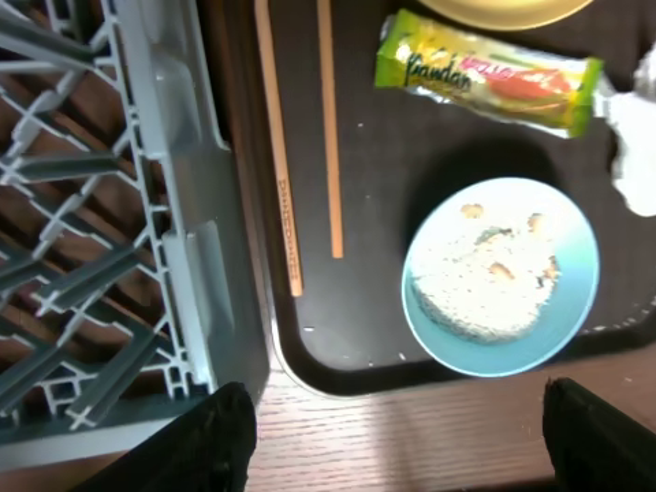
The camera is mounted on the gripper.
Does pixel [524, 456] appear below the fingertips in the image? Yes
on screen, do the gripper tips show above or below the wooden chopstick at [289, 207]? Below
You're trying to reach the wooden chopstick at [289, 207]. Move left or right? Left
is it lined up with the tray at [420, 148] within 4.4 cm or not Yes
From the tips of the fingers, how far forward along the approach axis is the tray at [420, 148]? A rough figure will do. Approximately 20 cm
